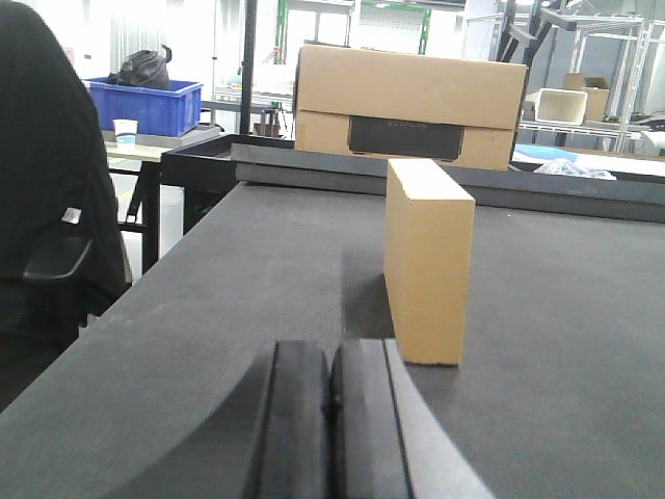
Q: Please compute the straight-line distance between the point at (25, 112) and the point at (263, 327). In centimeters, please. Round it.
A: Around 77 centimeters.
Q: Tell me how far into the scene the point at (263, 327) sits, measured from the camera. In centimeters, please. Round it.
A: Around 50 centimeters.
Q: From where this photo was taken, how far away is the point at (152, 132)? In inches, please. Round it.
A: Around 67 inches.
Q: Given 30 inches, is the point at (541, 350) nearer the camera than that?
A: Yes.
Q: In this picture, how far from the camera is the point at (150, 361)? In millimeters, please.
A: Around 430 millimeters.
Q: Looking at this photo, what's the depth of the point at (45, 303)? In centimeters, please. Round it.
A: Around 101 centimeters.
